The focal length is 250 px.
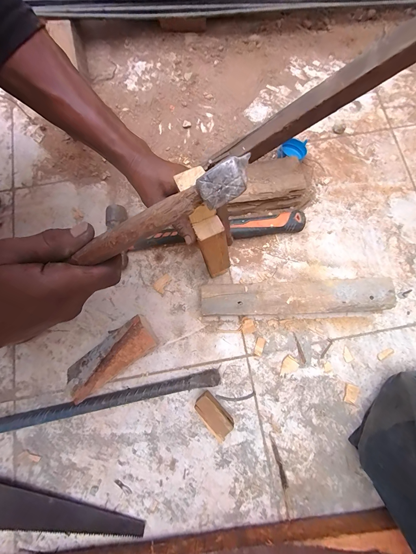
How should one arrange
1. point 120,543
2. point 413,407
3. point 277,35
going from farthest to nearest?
point 277,35, point 120,543, point 413,407

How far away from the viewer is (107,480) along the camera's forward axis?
0.388 m

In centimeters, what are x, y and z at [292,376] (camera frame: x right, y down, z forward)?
(14.5, 17.0, 42.1)

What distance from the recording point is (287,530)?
35.4 centimetres

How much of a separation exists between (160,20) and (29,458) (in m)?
0.906

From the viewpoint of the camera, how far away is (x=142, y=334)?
40.0cm

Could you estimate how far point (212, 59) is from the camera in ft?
1.831

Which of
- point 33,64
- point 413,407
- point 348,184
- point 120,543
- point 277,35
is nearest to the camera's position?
point 33,64

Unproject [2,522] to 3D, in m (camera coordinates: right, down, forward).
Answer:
(-0.311, 0.372, 0.374)

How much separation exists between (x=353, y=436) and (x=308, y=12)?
866 millimetres

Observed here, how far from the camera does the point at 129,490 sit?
0.384m

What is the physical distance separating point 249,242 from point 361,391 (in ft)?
1.047

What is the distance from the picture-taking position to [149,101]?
0.542 metres

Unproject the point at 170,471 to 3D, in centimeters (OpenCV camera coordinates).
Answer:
(-5.9, 30.8, 39.0)

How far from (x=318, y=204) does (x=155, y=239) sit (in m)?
0.324

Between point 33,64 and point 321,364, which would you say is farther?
point 321,364

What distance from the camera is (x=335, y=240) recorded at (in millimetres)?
472

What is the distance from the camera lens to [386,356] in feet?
1.394

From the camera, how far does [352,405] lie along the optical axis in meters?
0.408

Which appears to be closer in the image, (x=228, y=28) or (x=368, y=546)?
(x=368, y=546)

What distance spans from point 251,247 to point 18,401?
1.594ft

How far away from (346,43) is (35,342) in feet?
2.968

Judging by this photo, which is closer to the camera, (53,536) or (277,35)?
(53,536)
